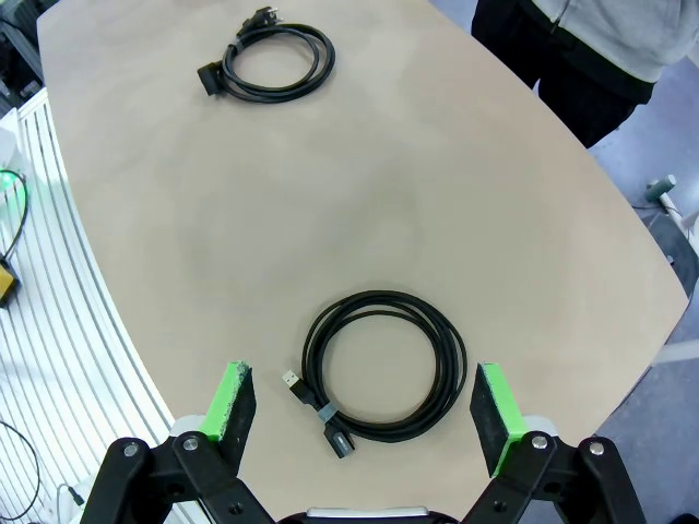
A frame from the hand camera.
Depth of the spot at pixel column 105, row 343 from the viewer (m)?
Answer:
0.517 m
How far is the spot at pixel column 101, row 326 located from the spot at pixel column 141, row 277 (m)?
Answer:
0.216 m
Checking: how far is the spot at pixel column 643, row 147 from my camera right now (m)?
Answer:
1.509 m
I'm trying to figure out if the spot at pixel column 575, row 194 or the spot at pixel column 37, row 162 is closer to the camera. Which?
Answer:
The spot at pixel column 575, row 194
